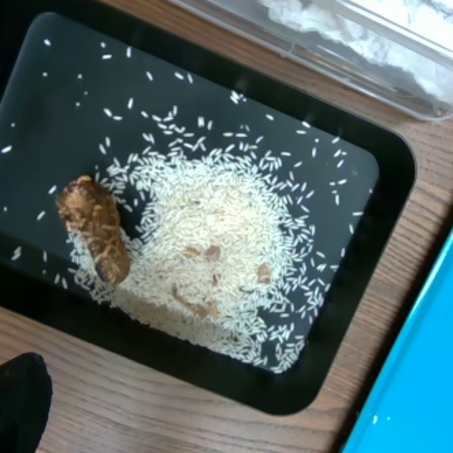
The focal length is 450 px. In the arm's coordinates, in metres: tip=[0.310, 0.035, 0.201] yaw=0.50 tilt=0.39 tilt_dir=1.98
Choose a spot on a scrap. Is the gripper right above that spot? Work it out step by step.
Scrap: pixel (96, 227)
Going straight down, the gripper lands at: (250, 251)
Offset right in the image: about -0.093 m
Offset up in the image: about 0.017 m
Image right, in the arm's axes = (cos(yaw), sin(yaw)) = (cos(0.50), sin(0.50)) = (0.878, 0.479)
Image up, in the arm's axes = (-sin(yaw), cos(yaw)) = (-0.479, 0.878)
Move = offset right * image right + offset up * image up = -0.093 * (0.878, 0.479) + 0.017 * (-0.479, 0.878) = (-0.090, -0.030) m
Target = tip + move = (0.310, 0.035) + (-0.090, -0.030) = (0.220, 0.005) m
Distance to move = sqrt((-0.090)^2 + (-0.030)^2) = 0.095 m
Lined up (within 0.02 m)? 0.095 >= 0.02, so no
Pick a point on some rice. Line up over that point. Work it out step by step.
Rice: pixel (215, 249)
Going straight down, the gripper lands at: (250, 251)
Offset right in the image: about -0.024 m
Offset up in the image: about 0.000 m
Image right, in the arm's axes = (cos(yaw), sin(yaw)) = (cos(0.50), sin(0.50)) = (0.878, 0.479)
Image up, in the arm's axes = (-sin(yaw), cos(yaw)) = (-0.479, 0.878)
Move = offset right * image right + offset up * image up = -0.024 * (0.878, 0.479) + 0.000 * (-0.479, 0.878) = (-0.021, -0.011) m
Target = tip + move = (0.310, 0.035) + (-0.021, -0.011) = (0.289, 0.024) m
Distance to move = sqrt((-0.021)^2 + (-0.011)^2) = 0.024 m
Lined up before the move (within 0.02 m)? 0.024 >= 0.02, so no
